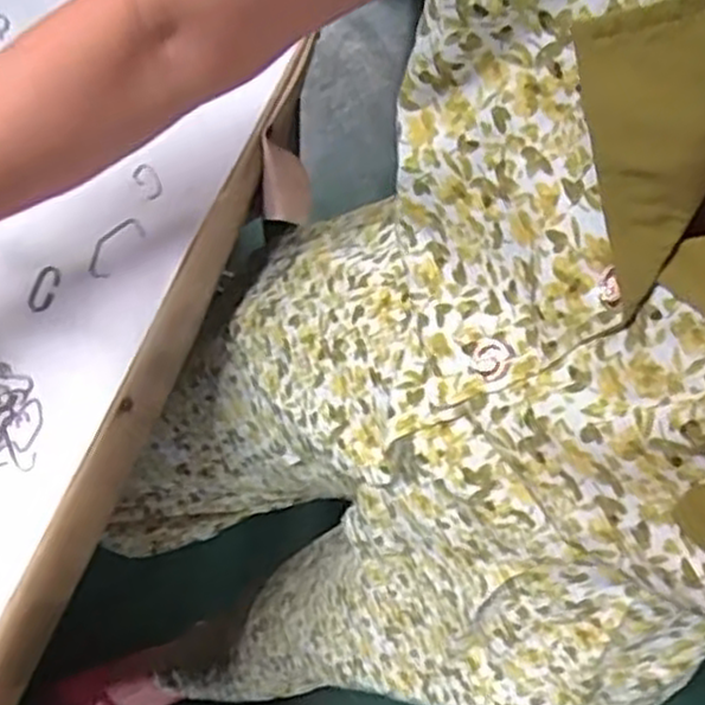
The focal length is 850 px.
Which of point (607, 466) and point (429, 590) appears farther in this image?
point (429, 590)

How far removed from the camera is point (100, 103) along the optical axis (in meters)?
0.39

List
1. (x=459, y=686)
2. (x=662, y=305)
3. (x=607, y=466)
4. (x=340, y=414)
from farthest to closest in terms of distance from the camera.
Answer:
(x=459, y=686), (x=340, y=414), (x=607, y=466), (x=662, y=305)

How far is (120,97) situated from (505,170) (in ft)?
0.61

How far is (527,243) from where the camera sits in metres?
0.34

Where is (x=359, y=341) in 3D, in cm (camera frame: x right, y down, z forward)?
(0.4, -0.6, 47.6)

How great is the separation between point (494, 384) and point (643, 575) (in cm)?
9.5

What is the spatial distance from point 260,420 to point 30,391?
15.2 centimetres

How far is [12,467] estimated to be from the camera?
0.47m

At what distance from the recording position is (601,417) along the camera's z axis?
322 millimetres

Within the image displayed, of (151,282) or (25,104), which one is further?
(151,282)

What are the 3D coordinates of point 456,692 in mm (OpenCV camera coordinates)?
(66, 215, 555)

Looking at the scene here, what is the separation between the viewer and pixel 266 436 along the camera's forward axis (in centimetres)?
57.9

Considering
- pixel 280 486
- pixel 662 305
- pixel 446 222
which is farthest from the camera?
pixel 280 486

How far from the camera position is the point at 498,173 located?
1.115 feet

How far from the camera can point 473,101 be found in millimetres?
335

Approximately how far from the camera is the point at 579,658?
1.531ft

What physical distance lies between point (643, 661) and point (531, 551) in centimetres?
11.2

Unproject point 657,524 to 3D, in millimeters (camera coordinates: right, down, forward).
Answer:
(110, 62, 315)

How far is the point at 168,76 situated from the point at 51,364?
0.19m

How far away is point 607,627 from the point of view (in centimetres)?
44.9

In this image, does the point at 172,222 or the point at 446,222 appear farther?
the point at 172,222

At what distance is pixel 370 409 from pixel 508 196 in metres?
0.17
